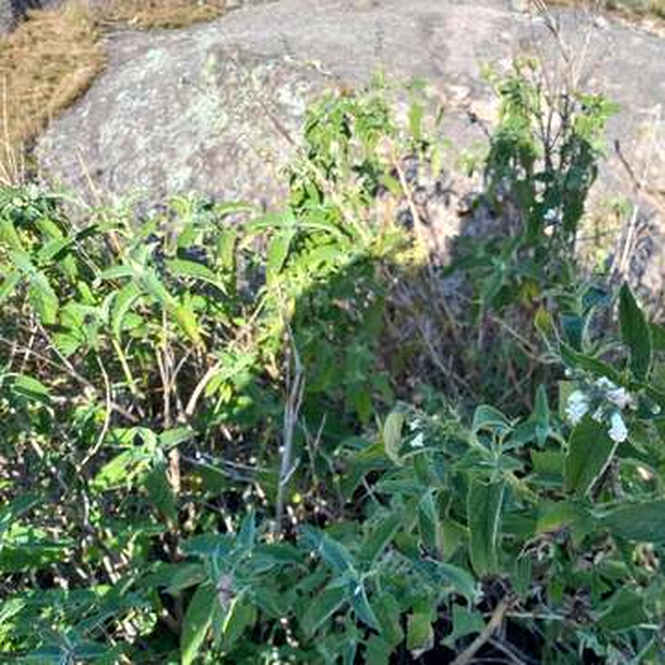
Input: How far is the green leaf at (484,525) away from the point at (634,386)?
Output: 19 cm
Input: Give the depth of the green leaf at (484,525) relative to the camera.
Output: 126 cm
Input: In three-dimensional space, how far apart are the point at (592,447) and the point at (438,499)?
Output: 19 cm
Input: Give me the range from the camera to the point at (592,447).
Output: 121 cm
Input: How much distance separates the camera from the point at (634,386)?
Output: 120 cm
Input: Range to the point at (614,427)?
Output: 120 cm
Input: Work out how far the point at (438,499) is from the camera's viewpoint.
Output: 133 cm
